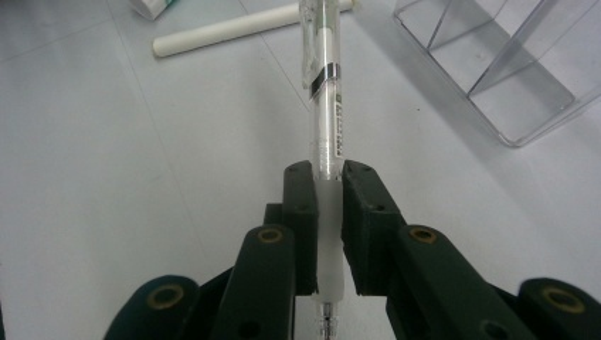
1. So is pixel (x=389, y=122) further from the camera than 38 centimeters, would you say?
nope
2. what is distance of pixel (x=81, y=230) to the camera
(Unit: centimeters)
17.6
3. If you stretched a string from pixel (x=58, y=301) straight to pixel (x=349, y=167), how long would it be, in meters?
0.175
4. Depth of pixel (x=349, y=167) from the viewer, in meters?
0.094
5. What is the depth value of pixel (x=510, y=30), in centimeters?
21.1
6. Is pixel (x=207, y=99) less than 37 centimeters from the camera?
yep
